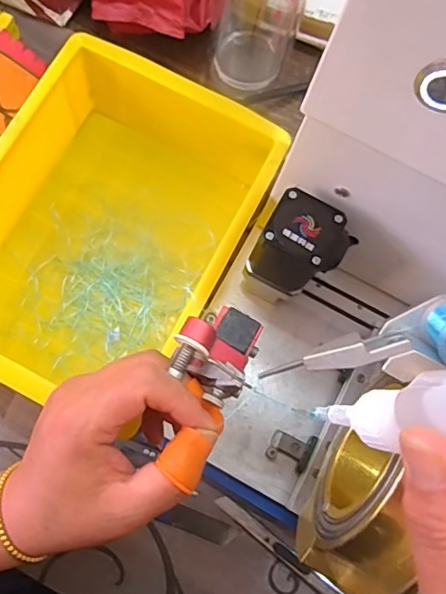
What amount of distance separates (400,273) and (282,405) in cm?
12.3

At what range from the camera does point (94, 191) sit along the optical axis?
1.399 ft

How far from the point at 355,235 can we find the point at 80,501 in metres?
0.244

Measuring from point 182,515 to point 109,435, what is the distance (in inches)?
6.26

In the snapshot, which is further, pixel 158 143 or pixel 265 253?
pixel 158 143

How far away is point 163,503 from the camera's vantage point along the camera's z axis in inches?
9.37

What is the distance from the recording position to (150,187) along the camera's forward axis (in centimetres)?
43.3

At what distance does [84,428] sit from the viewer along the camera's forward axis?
23.2cm

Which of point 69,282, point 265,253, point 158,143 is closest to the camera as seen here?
point 265,253

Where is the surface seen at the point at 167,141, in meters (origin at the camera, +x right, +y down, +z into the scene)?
(-0.048, -0.129, 0.434)

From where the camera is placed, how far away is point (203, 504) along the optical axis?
1.201ft

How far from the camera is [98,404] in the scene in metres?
0.233

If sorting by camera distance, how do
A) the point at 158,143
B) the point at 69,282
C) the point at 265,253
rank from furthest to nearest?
the point at 158,143 > the point at 69,282 > the point at 265,253

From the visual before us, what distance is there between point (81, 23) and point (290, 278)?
321mm

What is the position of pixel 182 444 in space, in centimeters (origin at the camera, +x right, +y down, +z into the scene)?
(-2.0, 7.1, 24.5)

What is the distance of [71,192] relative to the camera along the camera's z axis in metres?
0.420

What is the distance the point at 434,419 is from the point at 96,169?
35.7cm

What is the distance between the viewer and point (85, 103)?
42.7cm

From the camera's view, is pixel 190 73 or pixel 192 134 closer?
pixel 192 134

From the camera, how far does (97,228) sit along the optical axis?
41.3cm

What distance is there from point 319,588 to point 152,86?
0.390 metres

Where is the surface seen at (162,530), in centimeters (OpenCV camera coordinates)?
(-4.4, 16.8, 35.9)
